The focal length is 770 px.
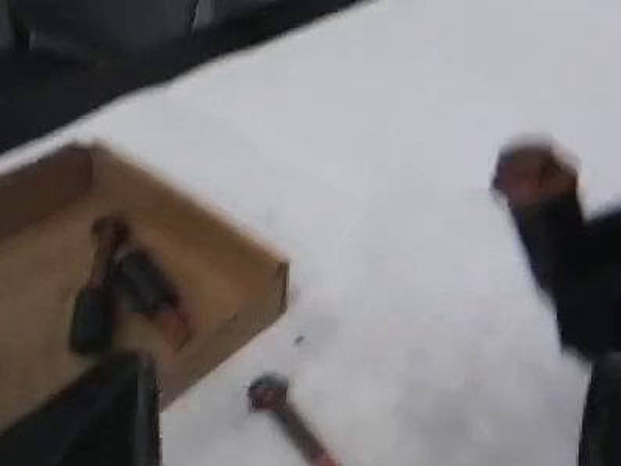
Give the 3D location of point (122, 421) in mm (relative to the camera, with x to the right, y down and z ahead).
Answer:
(-25, 25, 106)

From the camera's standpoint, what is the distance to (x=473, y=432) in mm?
357

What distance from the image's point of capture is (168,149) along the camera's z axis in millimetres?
512

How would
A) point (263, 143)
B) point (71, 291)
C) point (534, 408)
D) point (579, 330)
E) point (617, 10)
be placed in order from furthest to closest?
point (617, 10) → point (263, 143) → point (71, 291) → point (534, 408) → point (579, 330)

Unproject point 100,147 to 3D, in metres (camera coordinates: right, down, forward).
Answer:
(-0.117, -0.048, 0.444)

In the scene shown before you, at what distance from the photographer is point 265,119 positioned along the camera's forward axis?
1.779ft

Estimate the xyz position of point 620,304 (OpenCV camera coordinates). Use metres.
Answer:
(0.070, 0.016, 0.171)

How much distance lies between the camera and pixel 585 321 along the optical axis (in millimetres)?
176

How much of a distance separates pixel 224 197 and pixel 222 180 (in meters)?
0.018

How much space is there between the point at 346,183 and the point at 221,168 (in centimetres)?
8.1

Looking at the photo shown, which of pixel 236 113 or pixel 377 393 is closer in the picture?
pixel 377 393

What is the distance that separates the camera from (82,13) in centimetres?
103.9

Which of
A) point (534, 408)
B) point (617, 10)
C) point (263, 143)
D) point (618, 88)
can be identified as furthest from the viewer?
point (617, 10)

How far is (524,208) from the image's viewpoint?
170 mm

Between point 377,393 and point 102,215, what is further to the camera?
point 102,215

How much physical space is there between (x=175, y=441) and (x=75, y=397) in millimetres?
260

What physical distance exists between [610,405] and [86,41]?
105.5cm

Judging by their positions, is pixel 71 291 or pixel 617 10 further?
pixel 617 10

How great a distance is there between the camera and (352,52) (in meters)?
0.622

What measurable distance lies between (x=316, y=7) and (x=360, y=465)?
46.2cm

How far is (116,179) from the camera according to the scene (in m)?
0.445

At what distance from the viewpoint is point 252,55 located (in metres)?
0.610

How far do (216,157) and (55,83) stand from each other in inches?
5.84
